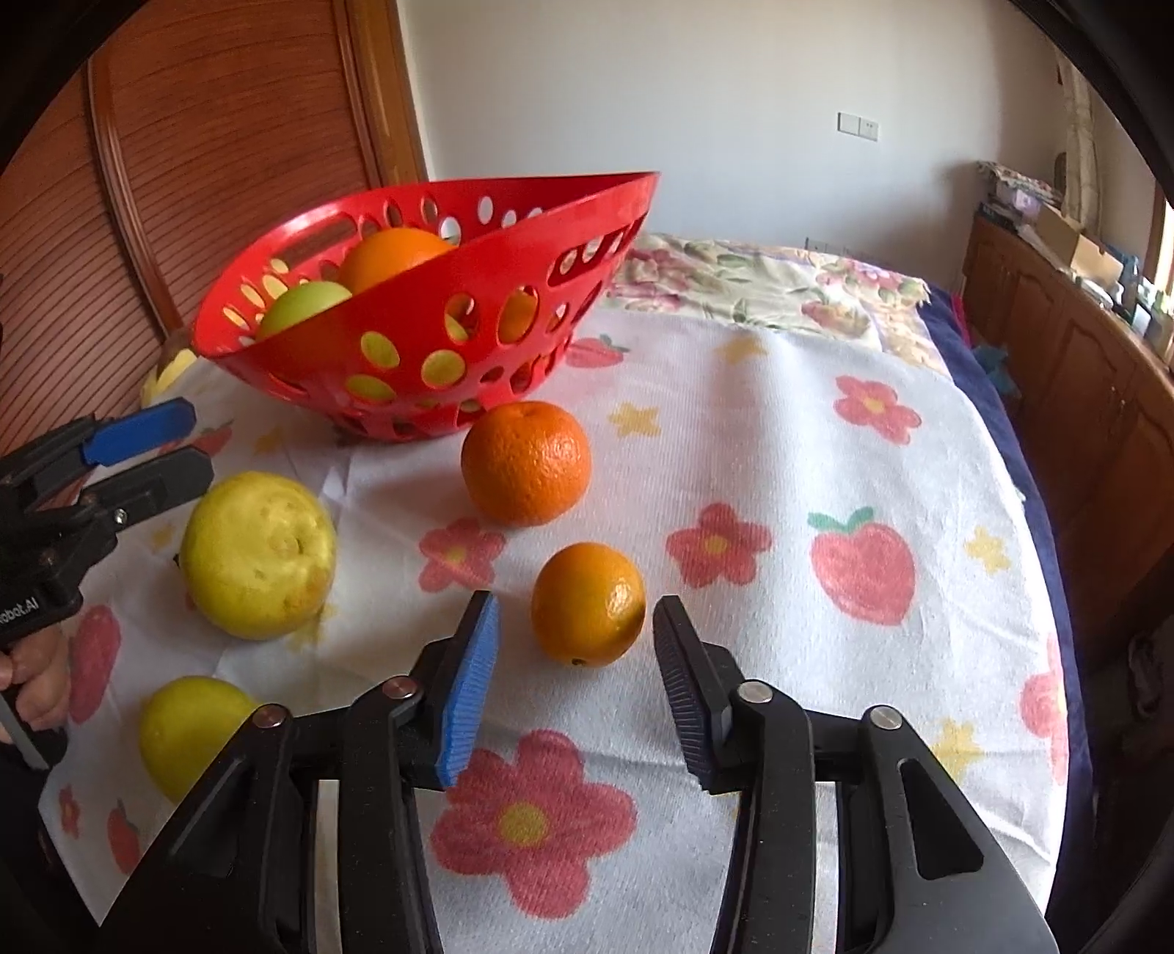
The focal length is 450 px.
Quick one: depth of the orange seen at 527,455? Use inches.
It's 5.6 inches away.

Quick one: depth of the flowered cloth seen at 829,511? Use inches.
It's 6.1 inches away.

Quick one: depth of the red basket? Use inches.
It's 4.5 inches away.

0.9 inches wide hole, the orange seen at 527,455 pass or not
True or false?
False.

